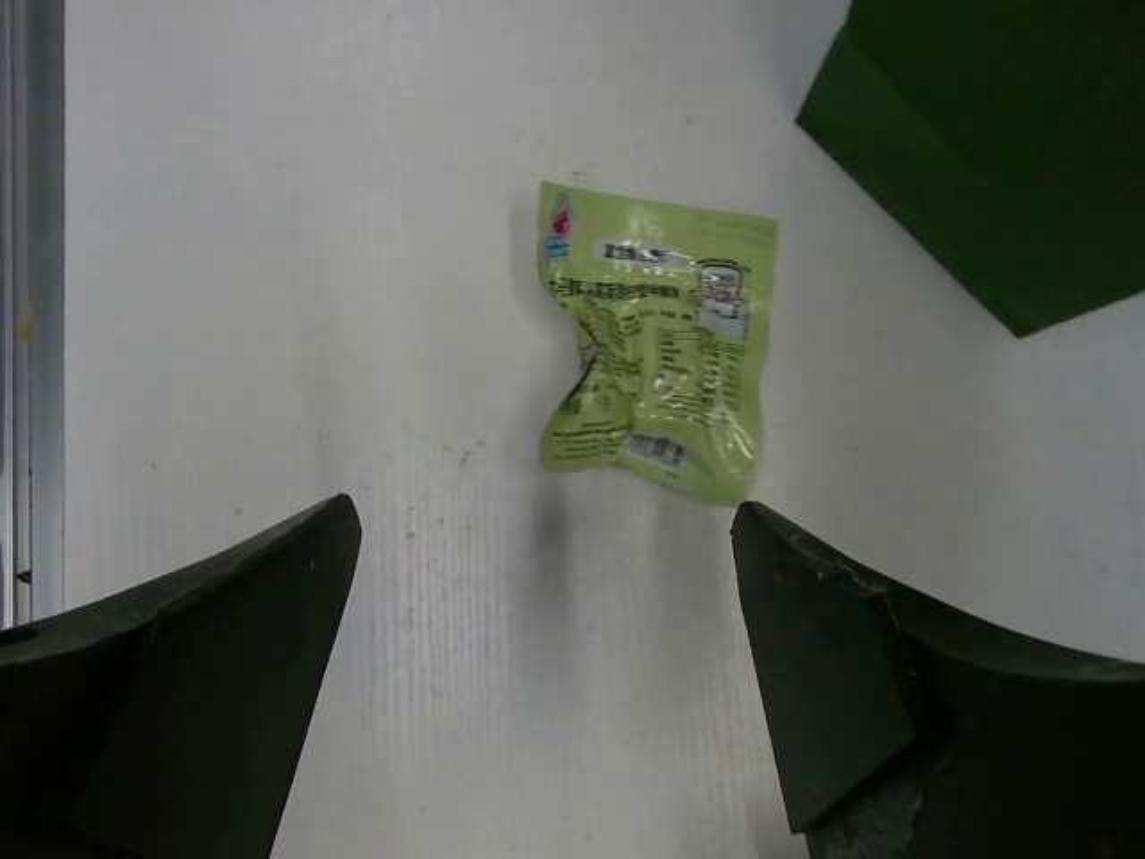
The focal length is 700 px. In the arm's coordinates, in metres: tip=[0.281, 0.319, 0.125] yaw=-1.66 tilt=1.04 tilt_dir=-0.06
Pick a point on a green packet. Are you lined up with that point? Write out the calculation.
Green packet: at (662, 285)
Where the gripper would land if lowered straight down: (569, 529)
Offset right in the picture ≈ 0.034 m
Offset up in the picture ≈ 0.085 m
Picture right, in the arm's axes = (cos(yaw), sin(yaw)) = (cos(-1.66), sin(-1.66)) = (-0.089, -0.996)
Picture up, in the arm's axes = (-sin(yaw), cos(yaw)) = (0.996, -0.089)
Move = offset right * picture right + offset up * picture up = 0.034 * (-0.089, -0.996) + 0.085 * (0.996, -0.089) = (0.082, -0.041) m
New position = tip + move = (0.281, 0.319) + (0.082, -0.041) = (0.363, 0.278) m
Length of the move = sqrt(0.082^2 + (-0.041)^2) = 0.092 m
Lined up (within 0.02 m)? 0.092 >= 0.02, so no
